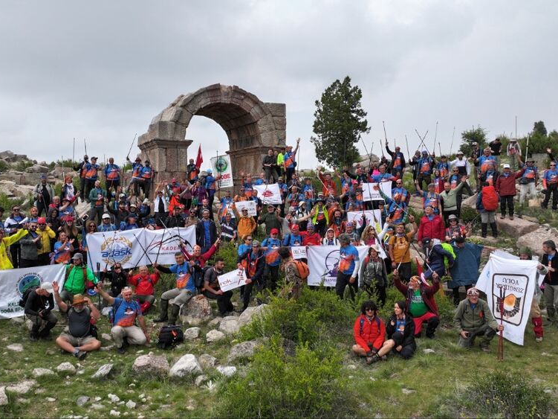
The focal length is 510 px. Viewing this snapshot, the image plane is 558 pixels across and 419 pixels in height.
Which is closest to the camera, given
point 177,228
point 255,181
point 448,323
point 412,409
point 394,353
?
point 412,409

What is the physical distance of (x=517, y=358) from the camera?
8.13 meters

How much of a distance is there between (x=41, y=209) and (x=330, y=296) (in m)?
9.51

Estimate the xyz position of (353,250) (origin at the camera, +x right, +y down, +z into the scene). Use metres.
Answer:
(1.42, 0.79, 9.96)

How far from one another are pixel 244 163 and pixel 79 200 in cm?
631

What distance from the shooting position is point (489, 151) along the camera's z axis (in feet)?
49.9

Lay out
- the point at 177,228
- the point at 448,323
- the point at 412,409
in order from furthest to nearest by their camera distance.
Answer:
the point at 177,228 → the point at 448,323 → the point at 412,409

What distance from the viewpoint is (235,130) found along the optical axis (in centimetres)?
2016

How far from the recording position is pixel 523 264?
867 cm

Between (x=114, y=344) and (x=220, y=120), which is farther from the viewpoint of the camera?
(x=220, y=120)

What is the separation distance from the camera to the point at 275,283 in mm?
10643

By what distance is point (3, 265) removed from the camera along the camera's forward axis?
9.75 m

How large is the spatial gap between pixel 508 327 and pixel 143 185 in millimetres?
11982

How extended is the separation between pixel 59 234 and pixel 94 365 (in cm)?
437

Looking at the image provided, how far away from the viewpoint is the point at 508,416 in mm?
6141

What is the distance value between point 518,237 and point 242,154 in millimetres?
10092

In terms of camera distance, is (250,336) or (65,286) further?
(65,286)

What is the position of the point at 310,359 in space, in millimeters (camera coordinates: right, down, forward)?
(379, 1853, 6350)

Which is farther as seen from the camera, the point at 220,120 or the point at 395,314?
the point at 220,120

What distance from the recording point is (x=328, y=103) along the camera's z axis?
35.9 m

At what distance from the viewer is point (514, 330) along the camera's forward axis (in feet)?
27.8

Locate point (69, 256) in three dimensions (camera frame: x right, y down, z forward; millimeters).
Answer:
(-4398, 983, 10406)

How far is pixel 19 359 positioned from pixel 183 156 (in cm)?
1064
